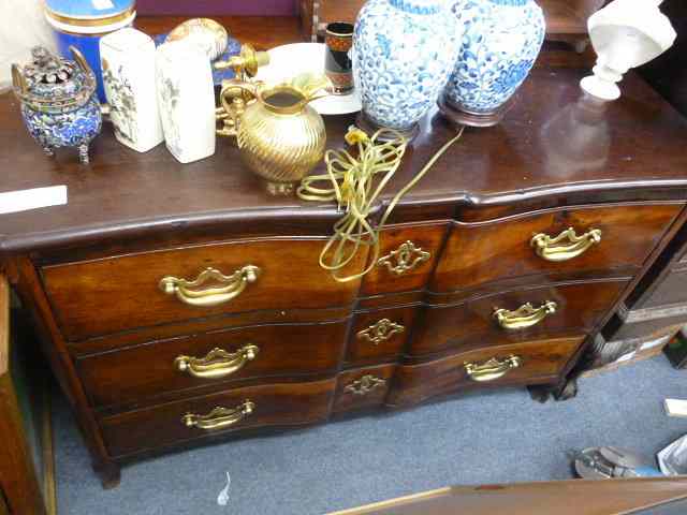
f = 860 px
- How big is the jar foot at (470, 116) along its longest side?
- 0.11 m.
- How big is the dark ceramic cup at (339, 57) along its longest side?
- 0.11 m.
- How big is the cloisonné lidded jar at (58, 101) along its longest side?
- 0.17 m.
- How big is the rectangular porcelain vase at (131, 88) along its longest side?
- 0.17 m.
- For a 0.2 m opening, is the cloisonné lidded jar at (58, 101) narrow enough? Answer yes or no.
- Yes.
